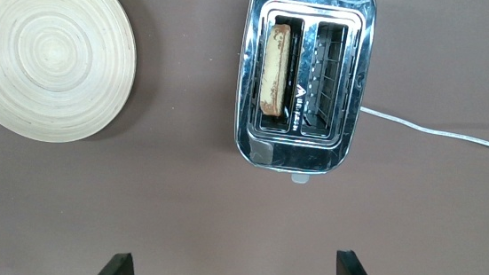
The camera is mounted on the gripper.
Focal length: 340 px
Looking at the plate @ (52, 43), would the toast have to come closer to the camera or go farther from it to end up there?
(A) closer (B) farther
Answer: (B) farther
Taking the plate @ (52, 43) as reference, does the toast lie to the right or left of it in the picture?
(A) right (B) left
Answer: (A) right
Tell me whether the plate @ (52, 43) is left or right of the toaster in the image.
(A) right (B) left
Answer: (B) left
